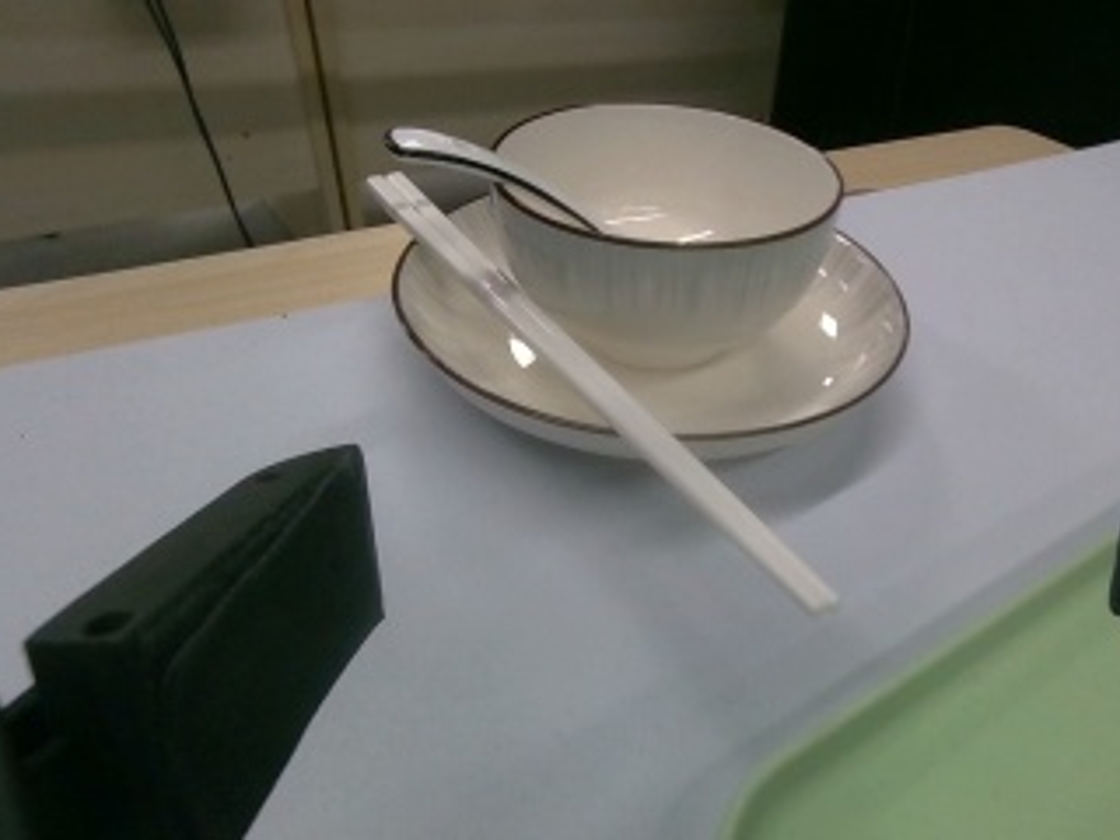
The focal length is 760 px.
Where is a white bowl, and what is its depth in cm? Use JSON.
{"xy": [712, 197], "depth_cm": 28.9}
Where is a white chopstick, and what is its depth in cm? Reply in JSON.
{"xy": [414, 211], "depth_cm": 28.1}
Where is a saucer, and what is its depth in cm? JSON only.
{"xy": [747, 404], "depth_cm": 26.3}
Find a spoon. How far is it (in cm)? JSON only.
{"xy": [418, 145], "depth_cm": 20.7}
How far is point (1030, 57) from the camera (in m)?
1.210
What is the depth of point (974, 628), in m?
0.188
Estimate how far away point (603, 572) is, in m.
0.211
